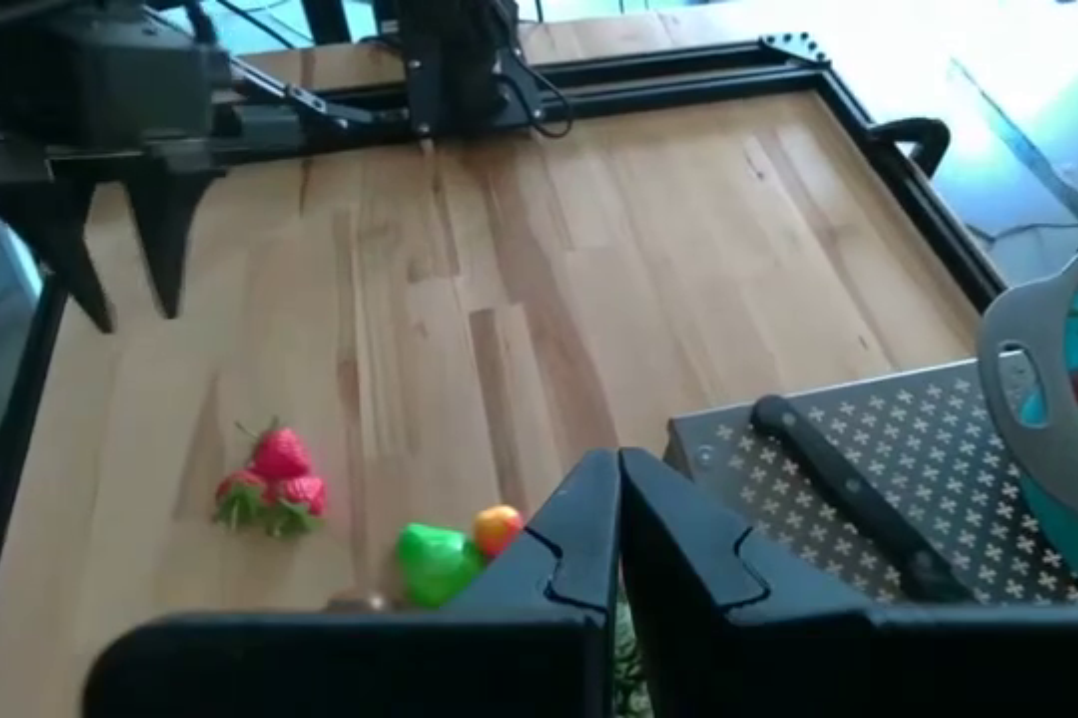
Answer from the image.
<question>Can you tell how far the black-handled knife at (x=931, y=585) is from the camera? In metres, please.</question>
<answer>Roughly 0.262 m.</answer>
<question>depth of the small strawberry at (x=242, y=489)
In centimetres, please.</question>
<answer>Somewhere near 40.1 cm.</answer>
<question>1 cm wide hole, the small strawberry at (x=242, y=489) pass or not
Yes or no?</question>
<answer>No.</answer>
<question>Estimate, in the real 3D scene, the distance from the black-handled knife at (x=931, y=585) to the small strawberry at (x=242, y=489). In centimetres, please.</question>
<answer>37.8 cm or so.</answer>
